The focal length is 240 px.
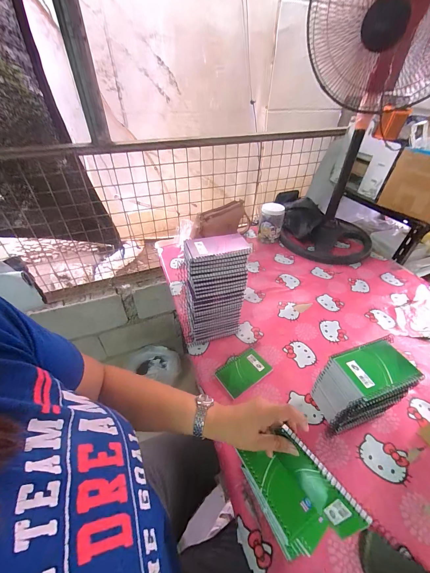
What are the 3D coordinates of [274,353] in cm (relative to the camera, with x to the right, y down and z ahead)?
(16.4, 18.3, 65.7)

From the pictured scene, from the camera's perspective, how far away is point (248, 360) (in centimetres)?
62.7

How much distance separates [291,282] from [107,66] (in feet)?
5.430

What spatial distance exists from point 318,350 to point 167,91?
1.908 m

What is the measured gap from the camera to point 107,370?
0.391 metres

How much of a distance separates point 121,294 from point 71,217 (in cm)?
39.5

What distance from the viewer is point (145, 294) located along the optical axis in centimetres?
118.0

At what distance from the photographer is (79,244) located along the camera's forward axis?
3.141 ft

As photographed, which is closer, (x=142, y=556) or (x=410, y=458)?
(x=142, y=556)

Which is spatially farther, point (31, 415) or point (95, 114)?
point (95, 114)

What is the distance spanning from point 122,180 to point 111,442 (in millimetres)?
874

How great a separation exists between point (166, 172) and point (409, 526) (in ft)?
3.683

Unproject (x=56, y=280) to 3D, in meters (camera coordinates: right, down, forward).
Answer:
(-0.674, -0.027, 1.012)

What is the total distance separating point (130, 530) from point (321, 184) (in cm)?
138.2

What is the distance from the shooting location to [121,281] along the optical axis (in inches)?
45.12

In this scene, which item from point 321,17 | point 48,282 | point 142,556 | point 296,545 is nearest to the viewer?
point 142,556

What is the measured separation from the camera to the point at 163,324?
131.7 cm

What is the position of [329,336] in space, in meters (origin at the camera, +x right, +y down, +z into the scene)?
(0.334, 0.146, 0.698)

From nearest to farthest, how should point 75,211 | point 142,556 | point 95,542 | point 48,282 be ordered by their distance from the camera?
1. point 95,542
2. point 142,556
3. point 75,211
4. point 48,282

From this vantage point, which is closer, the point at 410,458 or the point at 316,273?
the point at 410,458

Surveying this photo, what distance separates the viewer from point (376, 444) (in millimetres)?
492

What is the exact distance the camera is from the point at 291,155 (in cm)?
109.7

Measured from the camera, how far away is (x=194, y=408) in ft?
1.250
